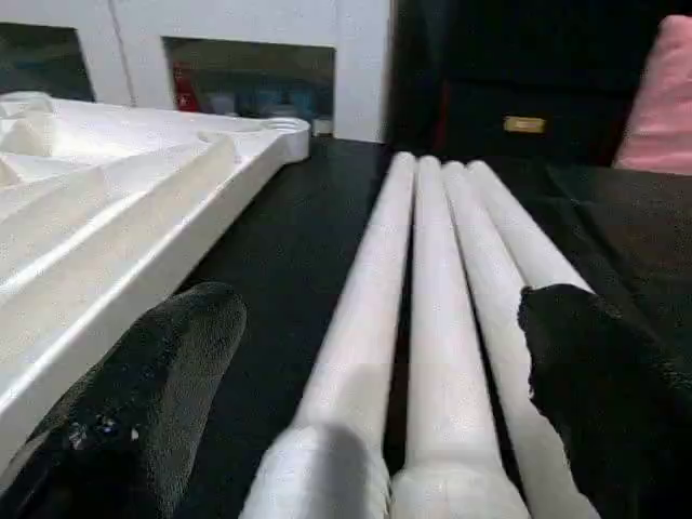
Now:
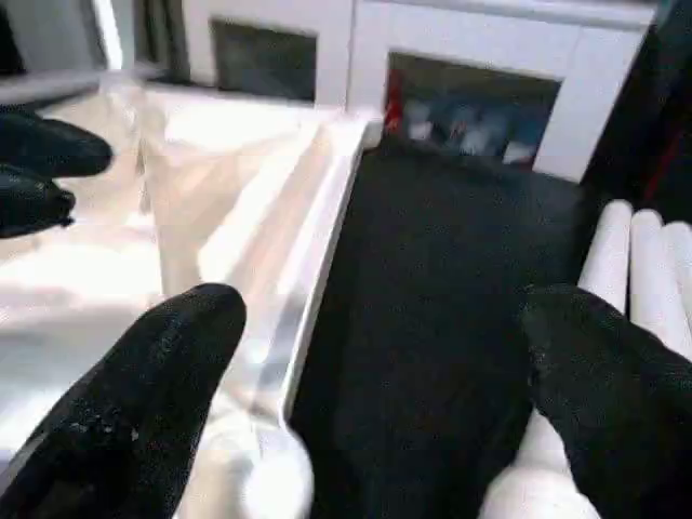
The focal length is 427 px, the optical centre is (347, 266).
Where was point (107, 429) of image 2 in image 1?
on the gripper
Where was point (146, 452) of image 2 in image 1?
on the gripper
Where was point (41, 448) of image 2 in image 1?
on the gripper
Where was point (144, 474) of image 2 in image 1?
on the gripper
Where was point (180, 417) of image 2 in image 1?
on the gripper
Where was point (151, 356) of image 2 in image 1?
on the gripper
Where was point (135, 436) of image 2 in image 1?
on the gripper
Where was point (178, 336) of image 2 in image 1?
on the gripper
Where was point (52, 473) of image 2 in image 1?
on the gripper
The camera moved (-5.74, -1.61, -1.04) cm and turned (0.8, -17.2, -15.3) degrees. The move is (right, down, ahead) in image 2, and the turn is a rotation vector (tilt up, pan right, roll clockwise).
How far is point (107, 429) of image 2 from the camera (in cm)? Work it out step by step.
In image 1: it moves with the camera, so can't triangulate
Estimated depth ≈ 5.5 cm
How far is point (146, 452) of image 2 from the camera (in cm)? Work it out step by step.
In image 1: it moves with the camera, so can't triangulate
Estimated depth ≈ 6.1 cm
